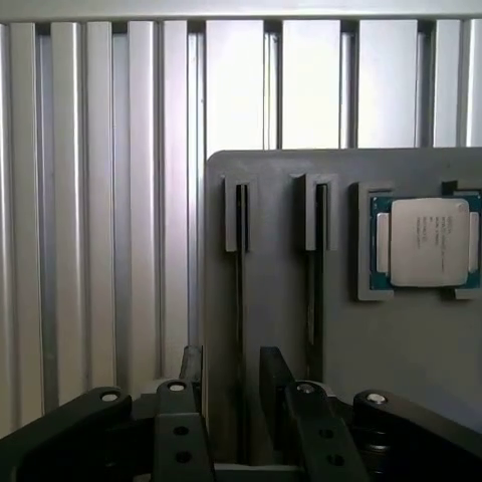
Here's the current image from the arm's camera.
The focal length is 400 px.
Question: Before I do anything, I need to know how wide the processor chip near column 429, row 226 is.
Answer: 3.8 centimeters

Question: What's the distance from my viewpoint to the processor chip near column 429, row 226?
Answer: 18.6 centimeters

